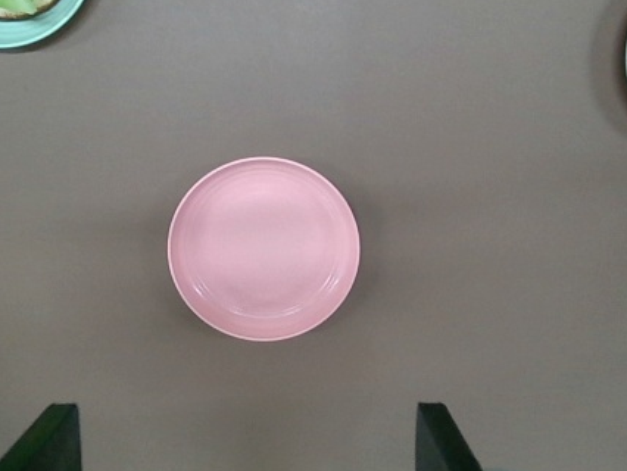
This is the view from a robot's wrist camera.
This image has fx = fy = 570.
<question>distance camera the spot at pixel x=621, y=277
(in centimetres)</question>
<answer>64.9cm</answer>
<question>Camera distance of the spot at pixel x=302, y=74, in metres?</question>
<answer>0.566m</answer>
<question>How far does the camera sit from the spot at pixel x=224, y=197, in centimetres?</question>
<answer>58.9cm</answer>
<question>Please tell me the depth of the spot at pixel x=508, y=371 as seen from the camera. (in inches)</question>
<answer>26.4in</answer>
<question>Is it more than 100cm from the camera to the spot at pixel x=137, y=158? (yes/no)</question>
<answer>no</answer>
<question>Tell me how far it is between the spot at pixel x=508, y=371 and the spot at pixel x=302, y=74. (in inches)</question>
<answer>16.0in</answer>
